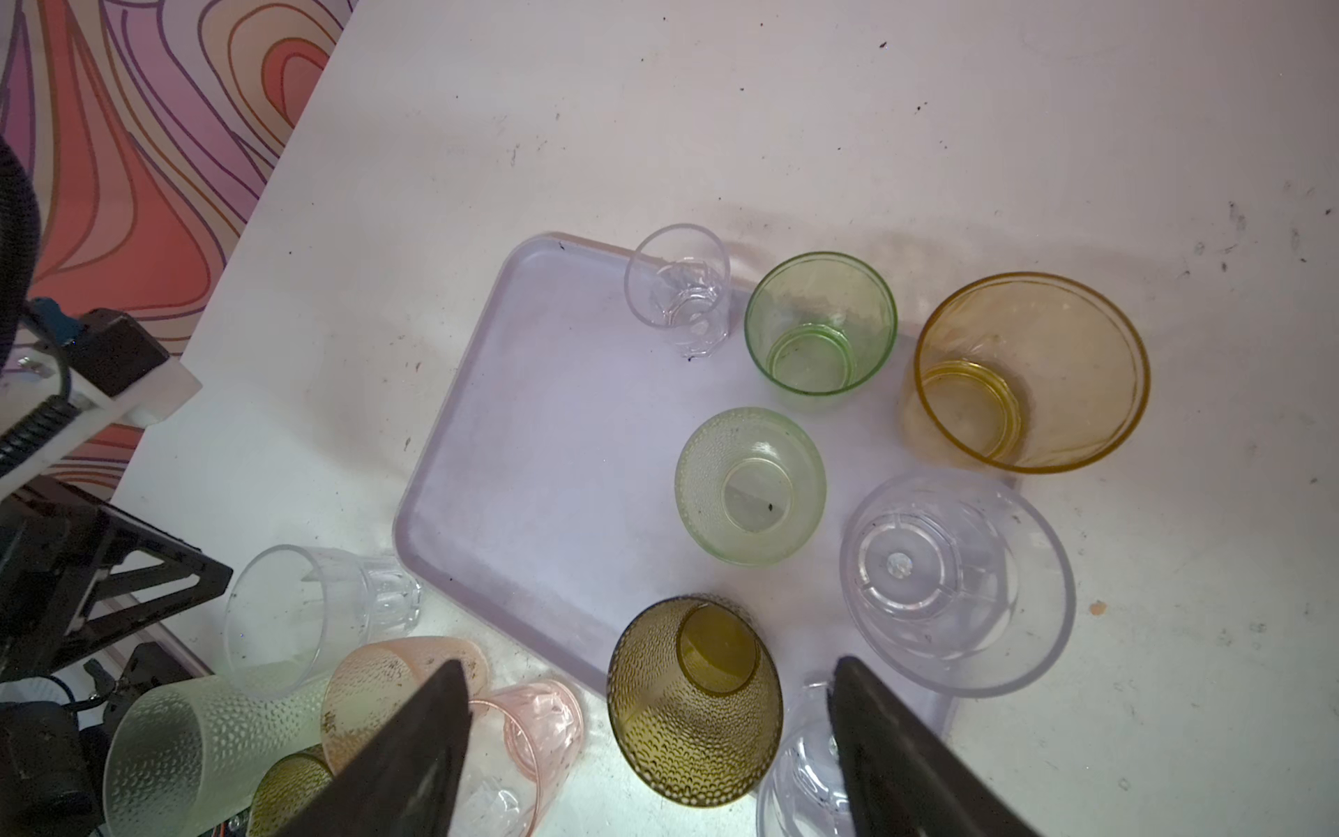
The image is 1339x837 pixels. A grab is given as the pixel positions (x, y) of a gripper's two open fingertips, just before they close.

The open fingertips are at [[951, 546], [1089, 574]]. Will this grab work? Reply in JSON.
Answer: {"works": true}

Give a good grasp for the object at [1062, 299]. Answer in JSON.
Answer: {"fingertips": [[882, 448], [1054, 515]]}

